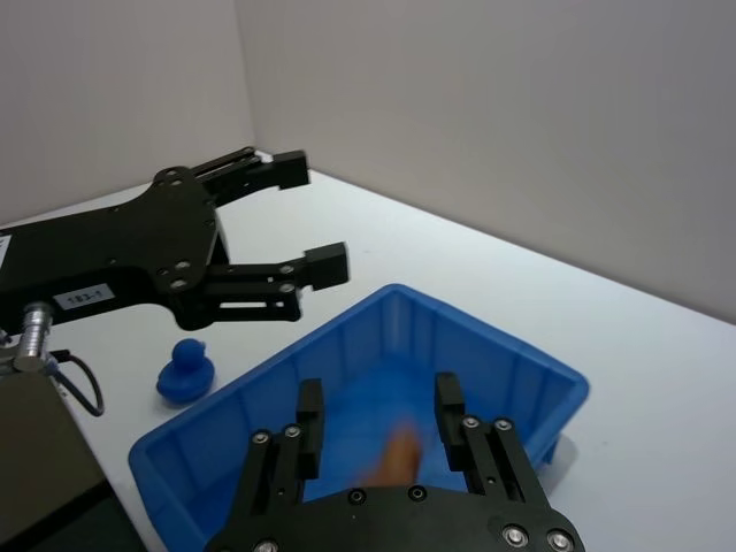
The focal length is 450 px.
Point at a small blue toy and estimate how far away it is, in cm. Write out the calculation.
Position in the image: (186, 370)
Edges: (171, 405), (204, 345)
Apparent size = √((204 - 171)² + (405 - 345)²) = 68 px
Real size ≈ 5.5 cm
Depth = focal length · real size / apparent size = 450 · 5.5 / 68 = 36.4 cm
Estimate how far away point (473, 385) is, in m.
0.368
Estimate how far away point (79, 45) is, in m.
0.665
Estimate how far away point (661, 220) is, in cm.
45.2
